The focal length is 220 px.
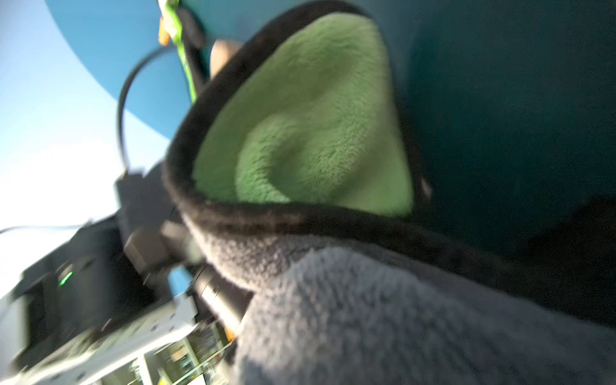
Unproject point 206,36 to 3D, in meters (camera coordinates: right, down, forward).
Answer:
(-0.144, -0.205, 0.310)

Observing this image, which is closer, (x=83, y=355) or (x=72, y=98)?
(x=83, y=355)

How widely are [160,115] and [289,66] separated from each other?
2.132 ft

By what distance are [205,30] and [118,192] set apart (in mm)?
283

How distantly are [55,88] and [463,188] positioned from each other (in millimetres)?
749

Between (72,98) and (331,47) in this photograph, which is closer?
(331,47)

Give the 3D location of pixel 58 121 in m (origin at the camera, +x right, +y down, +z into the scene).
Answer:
(-0.560, -0.142, 0.486)

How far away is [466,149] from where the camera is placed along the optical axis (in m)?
0.09

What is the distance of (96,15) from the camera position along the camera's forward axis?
0.46 m

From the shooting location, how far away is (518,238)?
0.275 ft

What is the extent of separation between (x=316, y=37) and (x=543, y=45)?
2.70 inches

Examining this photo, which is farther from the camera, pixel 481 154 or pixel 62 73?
pixel 62 73

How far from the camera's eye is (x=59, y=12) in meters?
0.44

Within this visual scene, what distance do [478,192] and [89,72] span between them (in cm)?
73.1

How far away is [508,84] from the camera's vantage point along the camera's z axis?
0.242 ft

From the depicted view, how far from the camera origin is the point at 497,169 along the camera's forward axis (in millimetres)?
84

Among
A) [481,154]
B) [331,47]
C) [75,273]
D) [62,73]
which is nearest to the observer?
[331,47]

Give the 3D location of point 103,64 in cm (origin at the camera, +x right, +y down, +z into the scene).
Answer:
(-46.4, -26.5, 49.2)

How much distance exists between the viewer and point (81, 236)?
0.15 metres

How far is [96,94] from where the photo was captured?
0.50 metres

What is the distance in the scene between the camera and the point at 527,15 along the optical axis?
6.5cm

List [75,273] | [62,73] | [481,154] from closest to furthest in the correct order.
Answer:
[481,154]
[75,273]
[62,73]

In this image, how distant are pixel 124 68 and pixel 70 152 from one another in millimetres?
224
